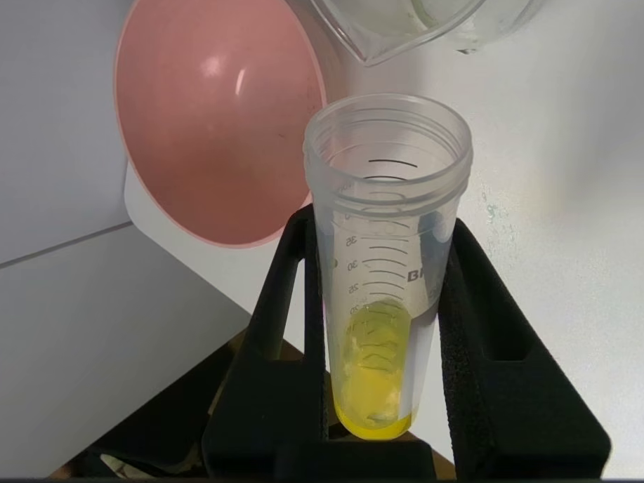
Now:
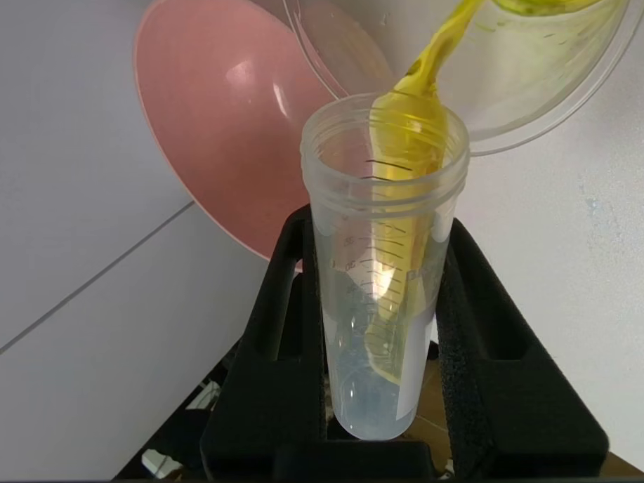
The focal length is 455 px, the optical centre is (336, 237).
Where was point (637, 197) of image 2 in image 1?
[525, 202]
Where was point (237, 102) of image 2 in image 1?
[202, 98]
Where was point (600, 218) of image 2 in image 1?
[498, 224]
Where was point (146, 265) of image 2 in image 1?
[48, 273]
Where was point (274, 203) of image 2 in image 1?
[216, 191]
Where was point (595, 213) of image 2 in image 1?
[494, 219]
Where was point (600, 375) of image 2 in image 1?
hidden
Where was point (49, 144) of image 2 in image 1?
[3, 96]
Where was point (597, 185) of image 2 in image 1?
[496, 193]
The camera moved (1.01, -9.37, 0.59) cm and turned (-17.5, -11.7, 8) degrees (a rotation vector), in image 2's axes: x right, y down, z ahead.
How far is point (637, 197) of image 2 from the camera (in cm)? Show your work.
Same point in image 1: (525, 202)
Lens distortion: small
Without the rotation = (525, 202) rotated by (17.5, 11.7, -8) degrees = (651, 0)
Disparity in y = 0 − 197 = -197 px
Pixels from centre = 0 − 237 = -237 px
Depth = (focal length × move down − pixels from centre × move ahead) ÷ disparity = (455 × (-9.37) − (-237) × 0.59) ÷ (-197) = (-4263.35 − (-139.83)) ÷ (-197) = -4123.52 ÷ (-197) = 20.9 cm
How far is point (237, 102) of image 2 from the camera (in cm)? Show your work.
Same point in image 1: (202, 98)
Lens distortion: small
Without the rotation = (202, 98) rotated by (17.5, 11.7, -8) degrees = (257, -47)
Disparity in y = -47 − 102 = -149 px
Pixels from centre = -47 − 237 = -284 px
Depth = (focal length × move down − pixels from centre × move ahead) ÷ disparity = (455 × (-9.37) − (-284) × 0.59) ÷ (-149) = (-4263.35 − (-167.56)) ÷ (-149) = -4095.79 ÷ (-149) = 27.5 cm
